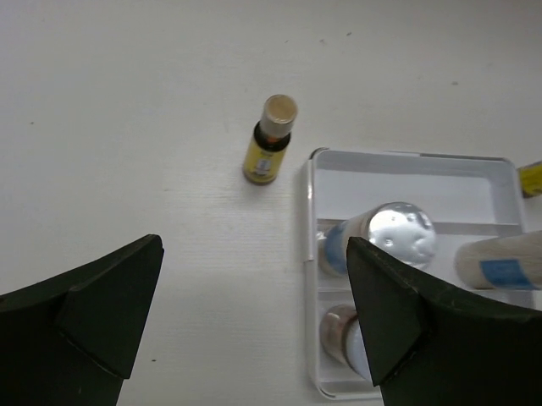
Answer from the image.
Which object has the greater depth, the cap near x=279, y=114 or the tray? tray
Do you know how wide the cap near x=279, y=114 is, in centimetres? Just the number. 2.5
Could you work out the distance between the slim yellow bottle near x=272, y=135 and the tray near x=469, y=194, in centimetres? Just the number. 31.1
